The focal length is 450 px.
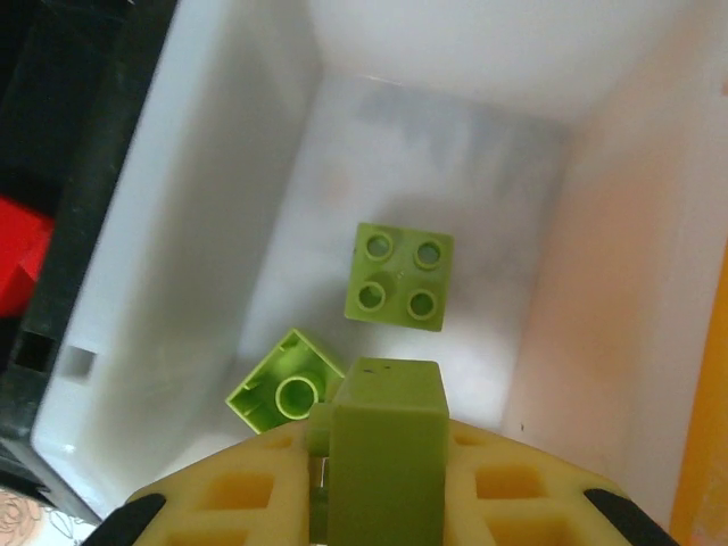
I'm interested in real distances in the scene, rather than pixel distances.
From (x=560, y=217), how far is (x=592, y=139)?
0.029 metres

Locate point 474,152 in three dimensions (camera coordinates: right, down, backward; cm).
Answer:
(4.0, -4.5, -16.6)

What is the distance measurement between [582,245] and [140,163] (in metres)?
0.120

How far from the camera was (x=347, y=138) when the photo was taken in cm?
16.9

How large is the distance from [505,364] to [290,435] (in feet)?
0.322

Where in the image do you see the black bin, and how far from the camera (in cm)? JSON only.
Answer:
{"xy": [68, 137], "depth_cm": 17.1}

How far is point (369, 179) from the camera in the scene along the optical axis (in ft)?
0.548

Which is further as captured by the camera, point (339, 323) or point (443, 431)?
point (339, 323)

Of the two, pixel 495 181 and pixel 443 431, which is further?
pixel 495 181

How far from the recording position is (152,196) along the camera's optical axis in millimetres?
90

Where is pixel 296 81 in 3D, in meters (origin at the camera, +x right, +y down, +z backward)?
(-0.024, -0.064, -0.149)

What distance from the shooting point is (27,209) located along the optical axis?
0.155m

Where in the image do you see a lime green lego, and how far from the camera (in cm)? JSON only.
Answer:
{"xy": [389, 415], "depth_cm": 6.7}

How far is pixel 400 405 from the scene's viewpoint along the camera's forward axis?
0.068 meters

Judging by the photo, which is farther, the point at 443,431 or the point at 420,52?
the point at 420,52

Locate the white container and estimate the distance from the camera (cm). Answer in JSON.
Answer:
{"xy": [205, 229], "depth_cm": 11.2}

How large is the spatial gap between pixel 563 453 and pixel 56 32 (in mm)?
231

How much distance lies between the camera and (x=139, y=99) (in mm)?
92

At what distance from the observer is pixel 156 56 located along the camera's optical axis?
9.3cm

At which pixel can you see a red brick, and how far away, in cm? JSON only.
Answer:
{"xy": [17, 267], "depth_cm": 15.3}

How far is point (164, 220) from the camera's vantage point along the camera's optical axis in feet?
0.305
